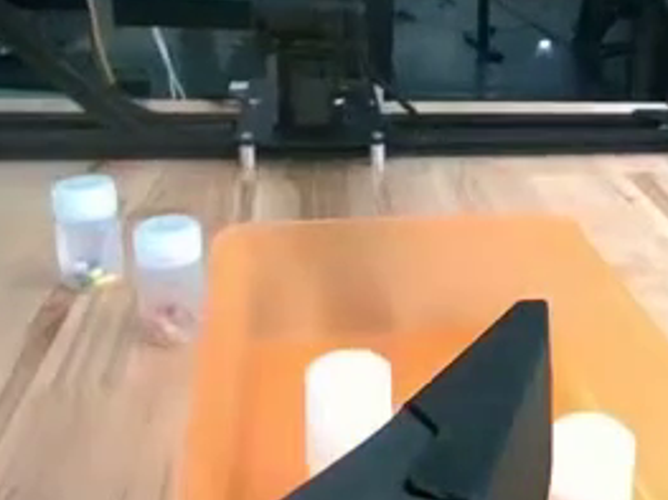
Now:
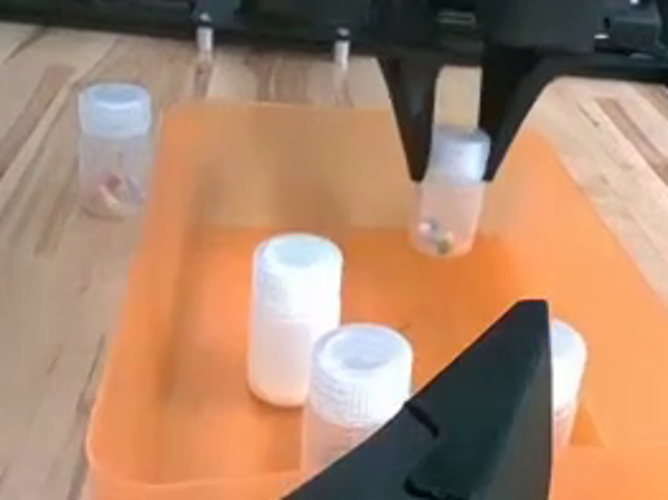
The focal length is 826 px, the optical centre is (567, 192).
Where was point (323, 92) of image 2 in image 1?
[363, 197]
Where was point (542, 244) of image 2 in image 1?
[584, 333]
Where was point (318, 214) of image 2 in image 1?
[365, 325]
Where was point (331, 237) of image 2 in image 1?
[379, 348]
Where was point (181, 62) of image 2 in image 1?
[227, 182]
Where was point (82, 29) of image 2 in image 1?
[133, 159]
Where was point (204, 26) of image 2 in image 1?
[246, 144]
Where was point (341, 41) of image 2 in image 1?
[376, 145]
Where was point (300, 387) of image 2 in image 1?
out of view
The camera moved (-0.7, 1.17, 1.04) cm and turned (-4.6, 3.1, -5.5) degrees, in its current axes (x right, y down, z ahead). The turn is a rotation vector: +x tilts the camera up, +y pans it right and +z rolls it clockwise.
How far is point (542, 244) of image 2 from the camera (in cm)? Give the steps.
In image 1: (584, 333)
Lens distortion: small
With the camera's turn undone = (584, 333) rotated by (4.6, -3.1, 5.5) degrees = (529, 265)
Shift in y = 265 − 244 = 21 px
Pixels from centre = 265 − 192 = 73 px
Depth = (focal length × move down − pixels from centre × move ahead) ÷ shift = (826 × 1.17 − 73 × 1.04) ÷ 21 = (966.42 − 75.92) ÷ 21 = 890.5 ÷ 21 = 42.4 cm
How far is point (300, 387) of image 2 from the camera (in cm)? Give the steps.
In image 1: out of view, so can't triangulate
Depth by eye ≈ 31.4 cm
